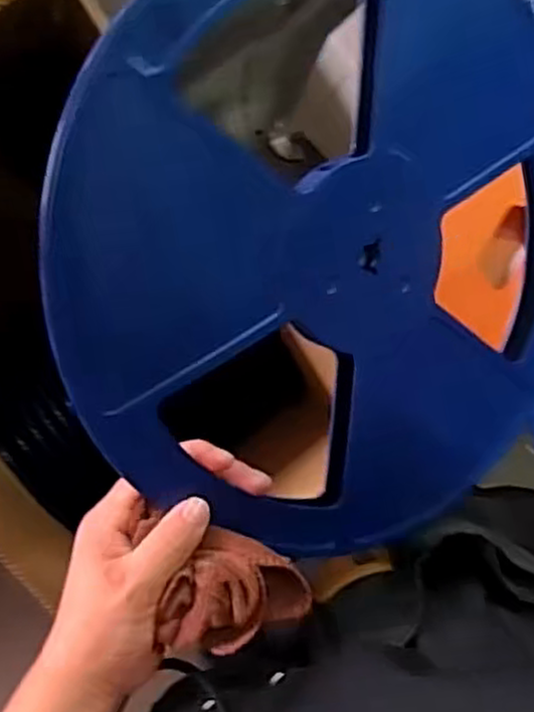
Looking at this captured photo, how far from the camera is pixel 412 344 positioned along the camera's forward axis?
417 mm

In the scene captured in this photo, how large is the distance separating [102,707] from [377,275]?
26.0 cm

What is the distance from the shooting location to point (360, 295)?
1.297ft

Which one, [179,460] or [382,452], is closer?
[179,460]

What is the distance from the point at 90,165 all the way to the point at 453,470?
26.5 cm

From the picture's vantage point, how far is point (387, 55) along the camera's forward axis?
0.375 m

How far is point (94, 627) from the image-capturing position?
0.355 metres

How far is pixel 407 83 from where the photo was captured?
1.251ft

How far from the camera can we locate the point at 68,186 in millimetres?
314

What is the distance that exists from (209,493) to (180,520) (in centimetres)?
2.3

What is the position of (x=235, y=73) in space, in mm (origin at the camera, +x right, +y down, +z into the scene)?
(-49, -437, 1176)

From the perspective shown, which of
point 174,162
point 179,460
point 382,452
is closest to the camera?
point 174,162

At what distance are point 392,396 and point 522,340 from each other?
106 mm

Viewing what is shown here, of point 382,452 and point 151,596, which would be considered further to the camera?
point 382,452

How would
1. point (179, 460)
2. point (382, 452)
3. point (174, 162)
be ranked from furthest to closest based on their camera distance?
point (382, 452) → point (179, 460) → point (174, 162)

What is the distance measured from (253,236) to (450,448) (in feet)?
0.567

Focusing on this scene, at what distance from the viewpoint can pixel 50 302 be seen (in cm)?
32.4

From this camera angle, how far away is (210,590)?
36.0 cm

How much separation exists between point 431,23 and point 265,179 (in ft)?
0.380

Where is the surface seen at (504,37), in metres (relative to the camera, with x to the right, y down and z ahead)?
(0.122, -0.164, 0.400)

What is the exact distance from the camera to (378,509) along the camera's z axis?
0.427m

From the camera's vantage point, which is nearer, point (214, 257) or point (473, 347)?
point (214, 257)

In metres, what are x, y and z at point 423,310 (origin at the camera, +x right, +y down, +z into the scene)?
(0.085, -0.025, 0.417)
